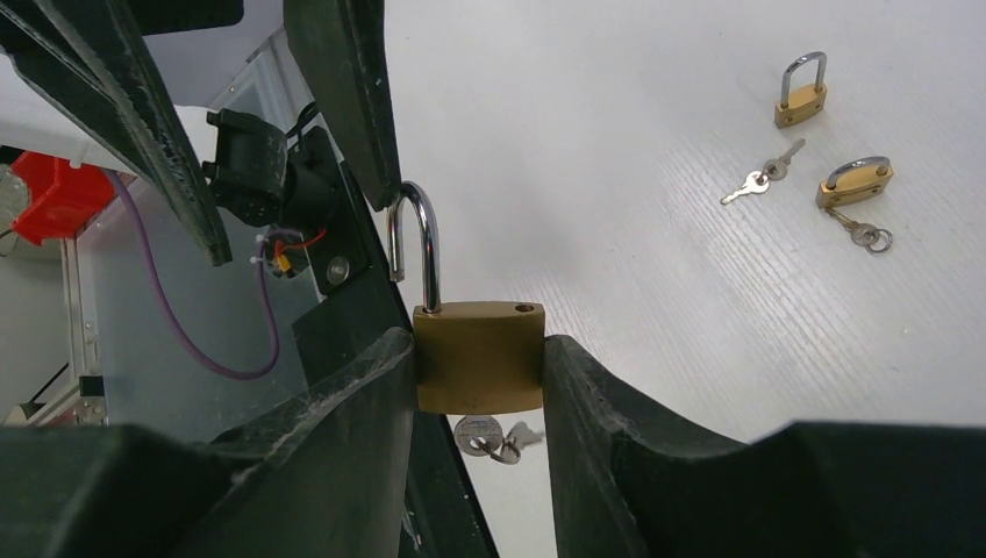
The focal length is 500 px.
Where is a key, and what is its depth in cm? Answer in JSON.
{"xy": [774, 167], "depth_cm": 35.1}
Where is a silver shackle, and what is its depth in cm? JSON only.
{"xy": [408, 192], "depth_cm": 13.9}
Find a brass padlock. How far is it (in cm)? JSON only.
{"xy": [477, 337], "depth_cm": 13.6}
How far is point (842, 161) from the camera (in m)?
0.33
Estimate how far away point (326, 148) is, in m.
0.57
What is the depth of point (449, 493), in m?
0.42
